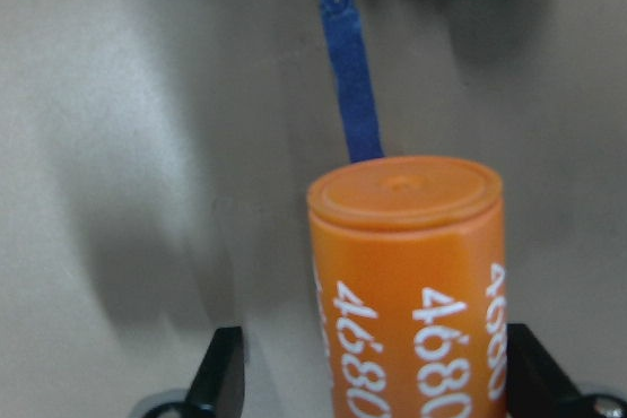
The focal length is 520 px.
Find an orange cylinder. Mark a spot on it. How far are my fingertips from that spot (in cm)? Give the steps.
Where the fingertips would meet: at (367, 347), depth ~ 16.0 cm
Orange cylinder: at (408, 242), depth ~ 10.7 cm
Forward = object depth - fingertip depth = 10.7 - 16.0 = -5.3 cm
Right of the fingertips ~ 0.4 cm
Down from the fingertips ~ -4.0 cm
Straight-line distance = sqrt(forward**2 + right**2 + down**2) = sqrt((-5.3)**2 + 0.4**2 + (-4.0)**2) = 6.7 cm
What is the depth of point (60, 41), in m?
0.129
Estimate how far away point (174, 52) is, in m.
0.134
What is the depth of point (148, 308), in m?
0.150
